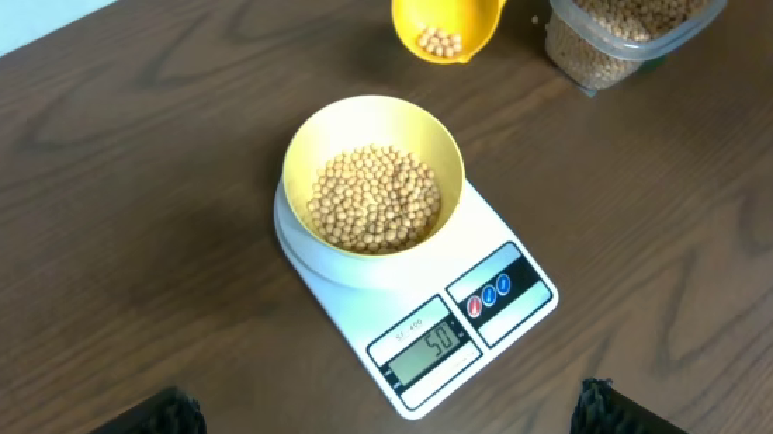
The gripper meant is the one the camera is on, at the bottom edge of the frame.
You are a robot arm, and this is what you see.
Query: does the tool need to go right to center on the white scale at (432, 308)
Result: Yes.
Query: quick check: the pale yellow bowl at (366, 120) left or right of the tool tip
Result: Left.
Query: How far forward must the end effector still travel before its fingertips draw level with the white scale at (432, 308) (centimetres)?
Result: 21 cm.
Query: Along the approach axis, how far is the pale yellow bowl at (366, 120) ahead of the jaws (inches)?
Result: 11 in.
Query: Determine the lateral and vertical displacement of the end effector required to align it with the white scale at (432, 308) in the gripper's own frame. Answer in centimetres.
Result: Right: 3 cm, then down: 11 cm.
